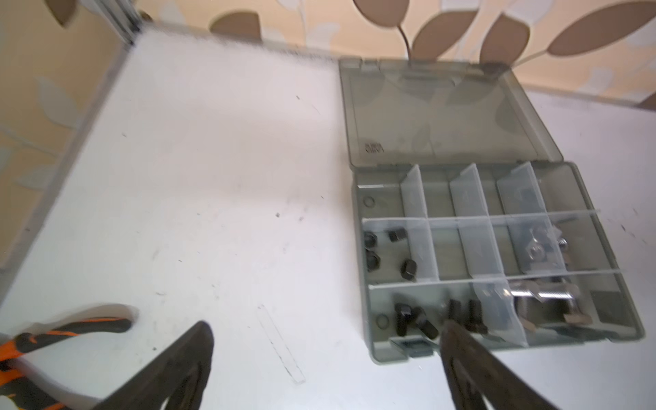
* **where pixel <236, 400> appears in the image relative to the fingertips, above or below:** below
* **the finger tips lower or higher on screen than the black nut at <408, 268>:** lower
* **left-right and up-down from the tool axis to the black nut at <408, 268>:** right by 9.8 cm, down by 10.1 cm
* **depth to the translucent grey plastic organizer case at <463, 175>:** 30.3 cm
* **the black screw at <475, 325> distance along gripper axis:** 11.2 cm
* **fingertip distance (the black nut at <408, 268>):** 20.6 cm
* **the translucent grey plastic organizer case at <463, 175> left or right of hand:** right
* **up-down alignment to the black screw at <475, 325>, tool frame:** down by 14.6 cm
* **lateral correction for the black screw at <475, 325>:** right
